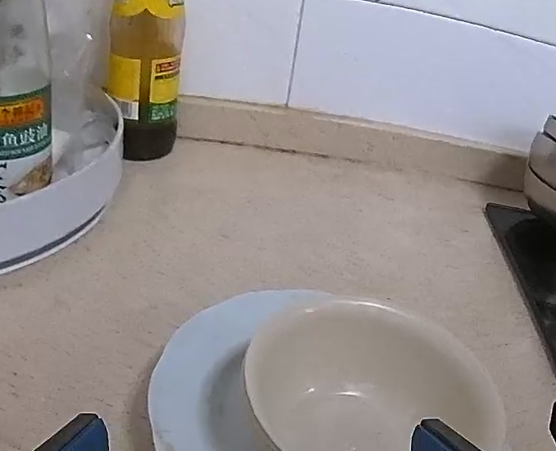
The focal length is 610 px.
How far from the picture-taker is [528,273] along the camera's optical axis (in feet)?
1.60

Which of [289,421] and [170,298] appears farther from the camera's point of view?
[170,298]

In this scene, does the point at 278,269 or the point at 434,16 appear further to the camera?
the point at 434,16

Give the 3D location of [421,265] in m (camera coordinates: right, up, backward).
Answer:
(0.114, -0.031, -0.478)

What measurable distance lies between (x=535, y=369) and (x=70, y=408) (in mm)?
302

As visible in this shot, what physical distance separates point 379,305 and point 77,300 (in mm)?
200

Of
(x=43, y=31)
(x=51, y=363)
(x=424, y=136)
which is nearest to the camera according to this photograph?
(x=51, y=363)

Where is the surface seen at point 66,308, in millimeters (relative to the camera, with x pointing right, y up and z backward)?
(-135, -52, -373)

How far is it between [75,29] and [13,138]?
111mm

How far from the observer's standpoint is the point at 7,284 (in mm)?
385

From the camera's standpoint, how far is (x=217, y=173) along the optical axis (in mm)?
563

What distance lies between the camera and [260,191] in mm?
545

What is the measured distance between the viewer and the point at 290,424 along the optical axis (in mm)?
265

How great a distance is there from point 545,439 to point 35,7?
41.7 centimetres

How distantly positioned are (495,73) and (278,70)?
22.3 centimetres

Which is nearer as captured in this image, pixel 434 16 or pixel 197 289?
pixel 197 289

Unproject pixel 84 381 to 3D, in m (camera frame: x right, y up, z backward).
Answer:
(-0.108, -0.086, -0.323)

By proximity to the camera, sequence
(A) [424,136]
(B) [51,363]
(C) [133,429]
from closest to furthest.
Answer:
(C) [133,429] → (B) [51,363] → (A) [424,136]

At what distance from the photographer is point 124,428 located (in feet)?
0.98

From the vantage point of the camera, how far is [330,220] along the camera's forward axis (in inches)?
20.45

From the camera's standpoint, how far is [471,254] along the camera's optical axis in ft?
1.66

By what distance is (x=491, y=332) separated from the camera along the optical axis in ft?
1.37

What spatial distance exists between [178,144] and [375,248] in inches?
9.23
